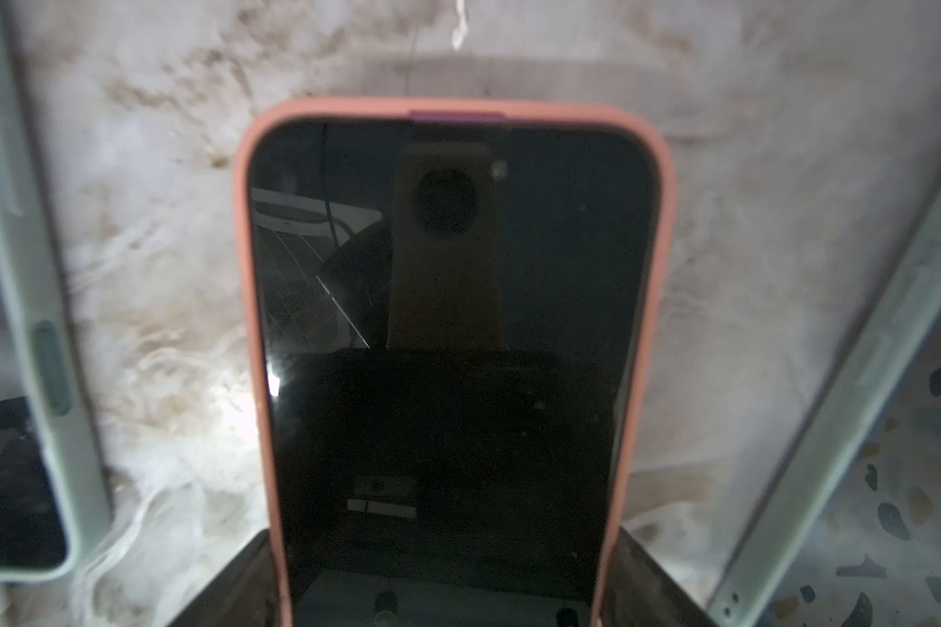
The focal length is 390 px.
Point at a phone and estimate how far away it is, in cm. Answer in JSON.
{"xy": [372, 302], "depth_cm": 7.3}
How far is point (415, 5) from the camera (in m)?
0.077
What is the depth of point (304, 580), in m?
0.086
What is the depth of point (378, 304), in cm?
7.3
